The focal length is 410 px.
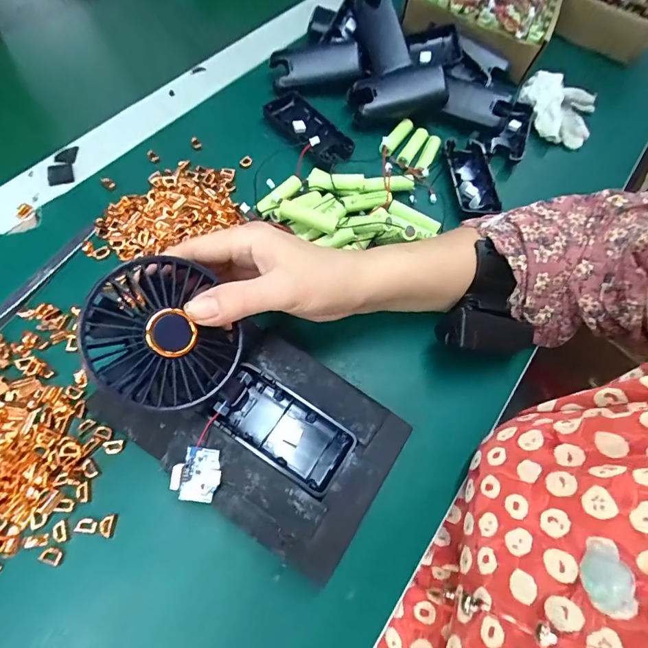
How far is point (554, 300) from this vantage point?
32.3 centimetres

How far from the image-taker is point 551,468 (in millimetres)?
227

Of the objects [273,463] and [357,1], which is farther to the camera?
[357,1]

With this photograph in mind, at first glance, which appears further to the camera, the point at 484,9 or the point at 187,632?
the point at 484,9

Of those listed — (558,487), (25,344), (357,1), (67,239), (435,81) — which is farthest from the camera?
(357,1)

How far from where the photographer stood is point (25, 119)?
60.4cm

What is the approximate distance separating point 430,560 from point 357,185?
0.312 meters

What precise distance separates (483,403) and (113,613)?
300mm

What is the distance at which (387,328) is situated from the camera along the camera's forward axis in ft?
1.079

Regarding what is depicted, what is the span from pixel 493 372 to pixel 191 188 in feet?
1.010

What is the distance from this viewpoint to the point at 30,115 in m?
0.600

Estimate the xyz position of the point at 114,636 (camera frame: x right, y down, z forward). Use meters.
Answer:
(-0.122, 0.181, 0.237)

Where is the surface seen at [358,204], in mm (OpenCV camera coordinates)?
(32, -109, 375)

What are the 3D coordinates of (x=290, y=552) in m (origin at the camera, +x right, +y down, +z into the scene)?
(-0.020, 0.137, 0.244)

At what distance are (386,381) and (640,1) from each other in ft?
2.336

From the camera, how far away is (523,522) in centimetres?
22.3

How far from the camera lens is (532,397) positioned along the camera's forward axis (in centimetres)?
64.9

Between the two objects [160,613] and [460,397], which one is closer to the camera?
[160,613]

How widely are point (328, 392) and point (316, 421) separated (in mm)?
21

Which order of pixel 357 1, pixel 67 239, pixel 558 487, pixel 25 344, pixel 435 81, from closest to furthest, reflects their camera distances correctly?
1. pixel 558 487
2. pixel 25 344
3. pixel 67 239
4. pixel 435 81
5. pixel 357 1

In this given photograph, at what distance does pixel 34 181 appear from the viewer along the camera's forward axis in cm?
35.8

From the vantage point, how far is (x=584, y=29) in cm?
57.4

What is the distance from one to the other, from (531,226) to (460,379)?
0.437ft
